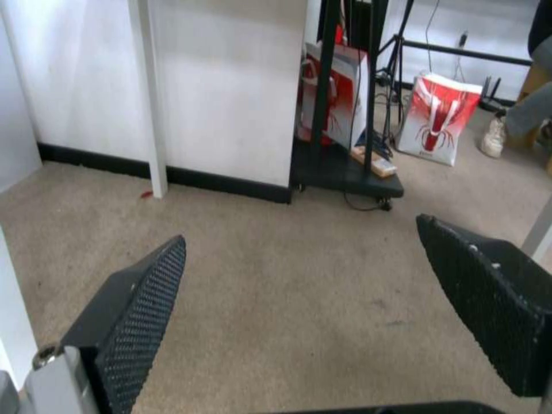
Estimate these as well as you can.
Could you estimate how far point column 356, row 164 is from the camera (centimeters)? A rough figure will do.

110 cm

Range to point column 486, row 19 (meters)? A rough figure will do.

2.47 m

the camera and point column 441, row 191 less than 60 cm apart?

nope

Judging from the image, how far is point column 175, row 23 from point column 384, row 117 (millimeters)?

1495 mm

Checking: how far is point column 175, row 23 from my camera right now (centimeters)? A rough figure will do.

78 cm

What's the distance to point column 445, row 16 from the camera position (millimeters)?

2494 mm

